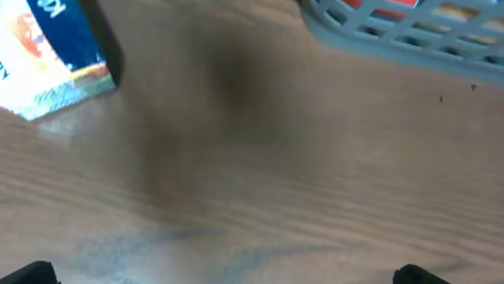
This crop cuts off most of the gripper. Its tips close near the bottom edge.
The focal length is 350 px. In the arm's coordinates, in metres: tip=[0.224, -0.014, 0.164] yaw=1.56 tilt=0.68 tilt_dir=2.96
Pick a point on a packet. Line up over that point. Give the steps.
Packet: at (35, 45)
Spot straight below the gripper: (190, 250)
Error right in the picture ≈ -0.107 m
Error up in the picture ≈ 0.132 m
Picture right, in the arm's axes = (cos(yaw), sin(yaw)) = (cos(1.56), sin(1.56)) = (0.011, 1.000)
Picture up, in the arm's axes = (-sin(yaw), cos(yaw)) = (-1.000, 0.011)
Move = error right · picture right + error up · picture up = -0.107 · (0.011, 1.000) + 0.132 · (-1.000, 0.011) = (-0.133, -0.106) m
Goal = tip + move = (0.224, -0.014) + (-0.133, -0.106) = (0.091, -0.120) m
Length of the move = √((-0.133)² + (-0.106)²) = 0.170 m
Lined up before the move (within 0.02 m)? 0.170 ≥ 0.02, so no
